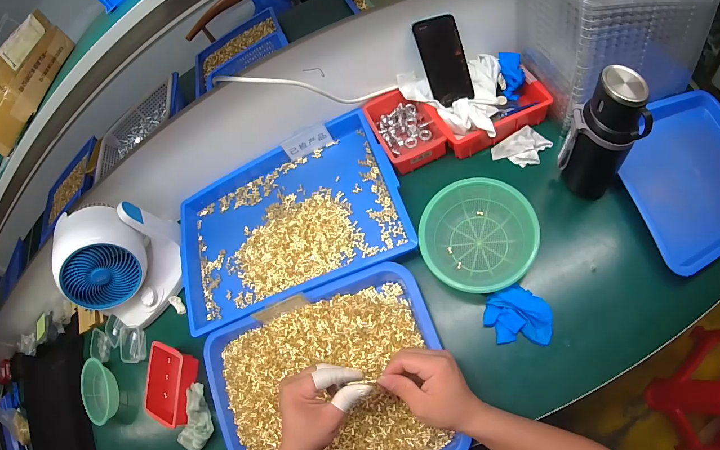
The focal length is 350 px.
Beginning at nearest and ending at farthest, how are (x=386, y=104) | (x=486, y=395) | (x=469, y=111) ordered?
(x=486, y=395) → (x=469, y=111) → (x=386, y=104)

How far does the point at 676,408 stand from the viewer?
0.658 meters

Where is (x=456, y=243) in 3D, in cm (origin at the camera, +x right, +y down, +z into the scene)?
(14.3, 2.7, 50.1)

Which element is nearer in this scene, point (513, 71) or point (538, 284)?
point (538, 284)

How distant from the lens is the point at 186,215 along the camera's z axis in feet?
2.146

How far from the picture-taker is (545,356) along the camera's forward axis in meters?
0.398

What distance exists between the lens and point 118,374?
0.612 meters

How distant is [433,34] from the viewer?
478 mm

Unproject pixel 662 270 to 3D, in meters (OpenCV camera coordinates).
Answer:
(0.448, 0.062, 0.364)

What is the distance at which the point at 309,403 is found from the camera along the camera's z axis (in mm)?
324

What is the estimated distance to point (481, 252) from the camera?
0.481 meters

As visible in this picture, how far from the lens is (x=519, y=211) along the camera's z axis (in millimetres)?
453

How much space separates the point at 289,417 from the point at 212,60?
101.3 centimetres

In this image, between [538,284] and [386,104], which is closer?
[538,284]

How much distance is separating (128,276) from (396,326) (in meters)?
0.492

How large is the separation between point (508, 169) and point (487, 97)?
0.425 ft

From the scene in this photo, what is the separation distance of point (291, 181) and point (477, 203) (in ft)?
1.108

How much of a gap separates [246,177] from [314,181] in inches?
6.01

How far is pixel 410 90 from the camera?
0.559m

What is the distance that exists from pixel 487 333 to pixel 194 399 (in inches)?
19.25

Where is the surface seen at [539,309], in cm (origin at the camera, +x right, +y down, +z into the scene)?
(23.8, 11.3, 40.8)

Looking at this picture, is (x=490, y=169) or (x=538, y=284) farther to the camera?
(x=490, y=169)

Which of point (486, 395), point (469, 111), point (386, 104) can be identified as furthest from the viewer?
point (386, 104)
